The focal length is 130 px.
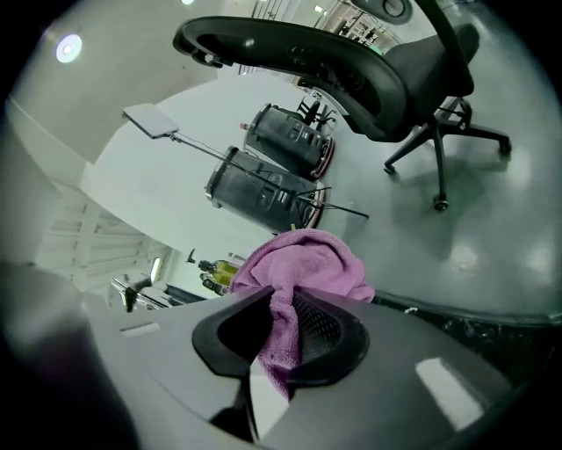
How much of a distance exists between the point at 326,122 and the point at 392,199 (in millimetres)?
2384

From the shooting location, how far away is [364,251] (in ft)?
2.162

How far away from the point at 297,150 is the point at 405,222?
1.267 meters

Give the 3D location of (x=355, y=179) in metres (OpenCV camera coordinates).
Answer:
(0.586, -0.328, 0.965)

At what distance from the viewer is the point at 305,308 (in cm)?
8.4

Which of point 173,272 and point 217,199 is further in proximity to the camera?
point 173,272

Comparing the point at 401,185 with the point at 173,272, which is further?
the point at 173,272

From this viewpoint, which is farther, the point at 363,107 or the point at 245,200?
the point at 245,200

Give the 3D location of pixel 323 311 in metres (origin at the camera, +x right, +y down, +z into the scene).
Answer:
(0.025, 0.054, 0.068)

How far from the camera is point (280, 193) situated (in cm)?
114.9

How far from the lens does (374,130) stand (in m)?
0.329

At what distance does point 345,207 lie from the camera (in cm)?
94.8

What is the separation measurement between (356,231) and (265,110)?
1587 millimetres

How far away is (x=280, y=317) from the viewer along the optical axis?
9.2 centimetres

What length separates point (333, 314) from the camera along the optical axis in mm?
63

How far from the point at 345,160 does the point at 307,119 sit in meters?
1.548

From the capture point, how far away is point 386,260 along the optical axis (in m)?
0.525
